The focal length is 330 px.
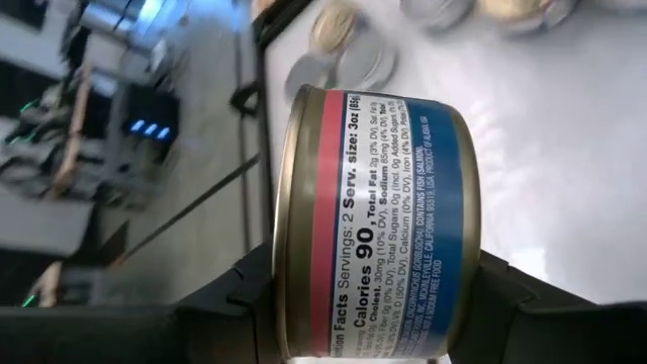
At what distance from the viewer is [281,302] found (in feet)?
0.24

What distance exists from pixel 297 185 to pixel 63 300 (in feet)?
10.65

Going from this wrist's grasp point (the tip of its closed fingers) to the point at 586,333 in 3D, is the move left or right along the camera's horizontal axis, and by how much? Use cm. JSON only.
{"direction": "right", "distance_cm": 2.5}

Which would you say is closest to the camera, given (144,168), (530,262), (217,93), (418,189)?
(418,189)

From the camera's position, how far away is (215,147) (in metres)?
2.81

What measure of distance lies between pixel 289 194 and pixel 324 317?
0.096ft

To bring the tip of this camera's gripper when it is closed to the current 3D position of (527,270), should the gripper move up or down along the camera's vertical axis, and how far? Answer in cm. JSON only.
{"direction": "down", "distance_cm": 5.8}

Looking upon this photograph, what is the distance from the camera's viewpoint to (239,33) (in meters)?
2.94

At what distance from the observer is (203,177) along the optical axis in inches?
112.52

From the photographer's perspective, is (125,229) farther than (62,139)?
Yes

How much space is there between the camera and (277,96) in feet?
2.12

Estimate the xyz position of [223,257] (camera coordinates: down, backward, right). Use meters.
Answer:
(0.515, -2.330, -0.735)

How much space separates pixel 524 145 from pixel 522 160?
1.5cm

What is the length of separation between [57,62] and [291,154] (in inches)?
168.31

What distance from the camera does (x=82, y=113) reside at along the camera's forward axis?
10.055 ft

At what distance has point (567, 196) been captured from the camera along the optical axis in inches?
11.18

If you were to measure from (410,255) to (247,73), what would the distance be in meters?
2.86

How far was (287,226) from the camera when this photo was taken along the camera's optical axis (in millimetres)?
70

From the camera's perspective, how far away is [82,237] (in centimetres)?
345.8

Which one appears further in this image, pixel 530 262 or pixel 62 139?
pixel 62 139

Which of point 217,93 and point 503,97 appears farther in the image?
point 217,93

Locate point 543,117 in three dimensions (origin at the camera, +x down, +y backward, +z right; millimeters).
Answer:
(-64, -309, 207)

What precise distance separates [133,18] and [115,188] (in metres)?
2.21

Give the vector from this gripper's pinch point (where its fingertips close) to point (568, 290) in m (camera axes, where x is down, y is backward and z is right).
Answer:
(0.069, -0.161, 0.192)

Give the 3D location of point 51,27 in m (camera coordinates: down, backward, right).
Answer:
(-1.546, -3.179, -2.709)

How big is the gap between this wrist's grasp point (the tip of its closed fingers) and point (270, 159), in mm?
523

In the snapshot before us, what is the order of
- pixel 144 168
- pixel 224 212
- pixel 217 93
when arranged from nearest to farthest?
pixel 224 212 < pixel 217 93 < pixel 144 168
